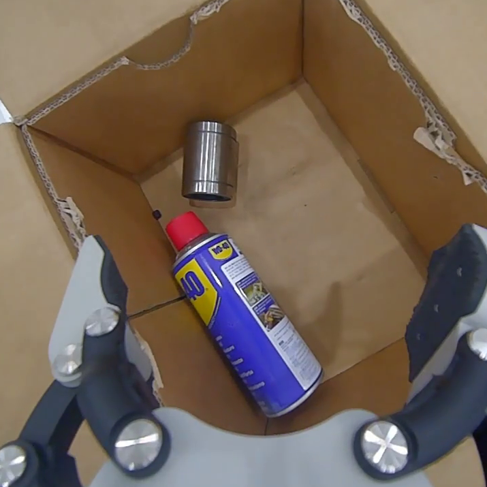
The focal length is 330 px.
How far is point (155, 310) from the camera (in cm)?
23.2
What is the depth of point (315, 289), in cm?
33.3
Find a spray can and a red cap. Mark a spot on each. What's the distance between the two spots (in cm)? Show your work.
Spray can: pixel (261, 344), depth: about 27.0 cm
Red cap: pixel (186, 227), depth: about 30.1 cm
Gap across the image: about 12.0 cm
Depth gap = 30.1 - 27.0 = 3.1 cm
Distance = sqrt(gap across the image^2 + depth gap^2) = sqrt(12.0^2 + 3.1^2) = 12.4 cm
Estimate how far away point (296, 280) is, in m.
0.335
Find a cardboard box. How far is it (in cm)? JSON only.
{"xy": [449, 17], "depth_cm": 18.0}
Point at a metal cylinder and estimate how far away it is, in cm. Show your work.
Pixel: (210, 144)
Edges: (184, 159), (237, 162)
Size in the image = sqrt((237 - 184)^2 + (162 - 159)^2) = 53 px
True size: about 5.1 cm
Depth = focal length * true size / size in the image = 330 * 5.1 / 53 = 31.8 cm
